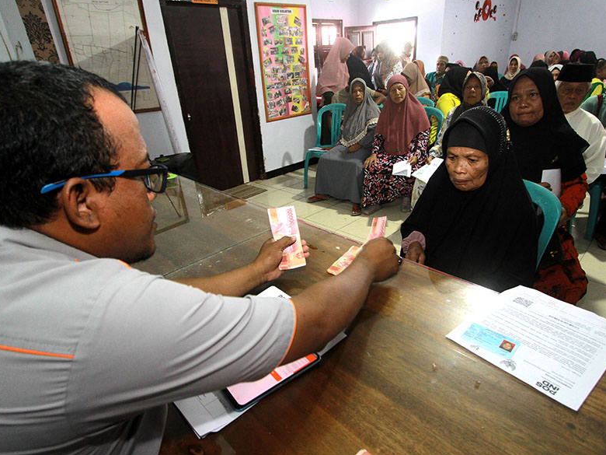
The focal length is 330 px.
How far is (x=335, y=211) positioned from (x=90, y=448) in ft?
11.3

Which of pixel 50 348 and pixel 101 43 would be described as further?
pixel 101 43

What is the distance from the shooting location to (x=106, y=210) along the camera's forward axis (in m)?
0.59

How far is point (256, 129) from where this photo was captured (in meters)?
4.61

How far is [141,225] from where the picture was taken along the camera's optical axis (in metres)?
0.65

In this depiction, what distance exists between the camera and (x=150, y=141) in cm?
351

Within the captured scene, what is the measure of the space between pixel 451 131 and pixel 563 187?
1.21 m

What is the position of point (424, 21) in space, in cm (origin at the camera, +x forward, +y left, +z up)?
(767, -280, 477)

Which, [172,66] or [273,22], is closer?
[172,66]

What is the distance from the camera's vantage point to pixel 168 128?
3.35 m

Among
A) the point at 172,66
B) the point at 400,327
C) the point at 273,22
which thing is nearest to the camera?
the point at 400,327

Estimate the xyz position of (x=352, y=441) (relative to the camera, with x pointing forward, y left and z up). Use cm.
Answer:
(60, -9, -39)

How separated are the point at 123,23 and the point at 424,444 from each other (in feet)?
12.9

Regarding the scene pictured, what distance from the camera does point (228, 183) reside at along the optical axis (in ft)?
15.0

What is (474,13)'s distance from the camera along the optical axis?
8.31m

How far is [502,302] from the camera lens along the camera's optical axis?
92cm

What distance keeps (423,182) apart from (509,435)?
245 centimetres

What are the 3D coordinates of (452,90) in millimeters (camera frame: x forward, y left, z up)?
(4314, -1934, 1775)

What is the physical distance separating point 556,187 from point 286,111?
11.9ft

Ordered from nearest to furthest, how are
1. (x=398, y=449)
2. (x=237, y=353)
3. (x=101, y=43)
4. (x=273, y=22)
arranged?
(x=237, y=353) < (x=398, y=449) < (x=101, y=43) < (x=273, y=22)

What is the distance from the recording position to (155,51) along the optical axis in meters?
3.39

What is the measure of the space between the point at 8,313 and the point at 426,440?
688 mm

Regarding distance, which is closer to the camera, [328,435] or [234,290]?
[328,435]
